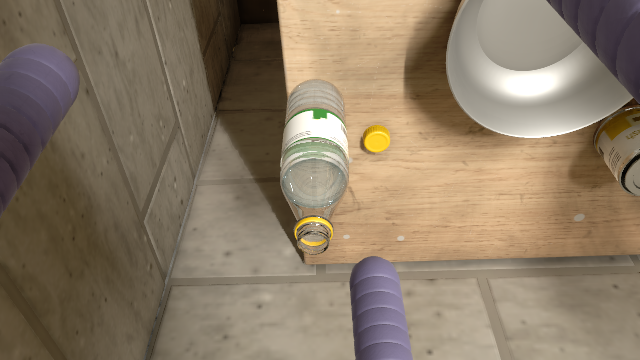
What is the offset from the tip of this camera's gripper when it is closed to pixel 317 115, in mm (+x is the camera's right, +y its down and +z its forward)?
(-1, -43, 357)

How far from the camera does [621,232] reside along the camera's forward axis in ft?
2.323

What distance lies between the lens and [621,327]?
2.153 ft

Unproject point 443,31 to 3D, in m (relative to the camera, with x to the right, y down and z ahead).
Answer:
(0.125, -0.150, 0.521)

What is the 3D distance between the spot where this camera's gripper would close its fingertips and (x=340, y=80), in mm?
427

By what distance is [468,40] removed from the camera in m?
0.512

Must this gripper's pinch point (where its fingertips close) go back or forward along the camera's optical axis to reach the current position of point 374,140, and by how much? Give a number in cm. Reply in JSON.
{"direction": "forward", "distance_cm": 45.3}

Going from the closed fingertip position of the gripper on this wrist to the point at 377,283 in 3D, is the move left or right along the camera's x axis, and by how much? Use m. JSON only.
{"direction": "right", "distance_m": 0.020}

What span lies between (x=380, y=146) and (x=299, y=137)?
0.153 m

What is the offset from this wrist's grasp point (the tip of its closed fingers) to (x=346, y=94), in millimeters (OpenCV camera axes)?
(31, -75, 429)

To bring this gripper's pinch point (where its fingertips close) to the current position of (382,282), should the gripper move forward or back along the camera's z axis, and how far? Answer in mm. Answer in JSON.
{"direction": "forward", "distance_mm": 24}

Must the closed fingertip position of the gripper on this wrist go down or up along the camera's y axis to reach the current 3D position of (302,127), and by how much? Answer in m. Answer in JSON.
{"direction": "up", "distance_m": 0.030}

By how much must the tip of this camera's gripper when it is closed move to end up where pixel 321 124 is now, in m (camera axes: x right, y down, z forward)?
(0.003, -0.033, 0.347)

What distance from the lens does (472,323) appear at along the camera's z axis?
0.671 meters

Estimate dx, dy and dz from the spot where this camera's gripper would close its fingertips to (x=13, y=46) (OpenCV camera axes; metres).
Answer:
(-0.242, -0.087, 0.271)

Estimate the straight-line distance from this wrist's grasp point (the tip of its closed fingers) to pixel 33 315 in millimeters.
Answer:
395

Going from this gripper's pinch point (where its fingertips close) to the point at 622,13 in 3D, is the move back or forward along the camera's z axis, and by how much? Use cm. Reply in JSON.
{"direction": "back", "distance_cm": 7.8}

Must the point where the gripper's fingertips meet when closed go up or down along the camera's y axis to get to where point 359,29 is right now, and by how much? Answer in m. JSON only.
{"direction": "up", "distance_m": 0.132}
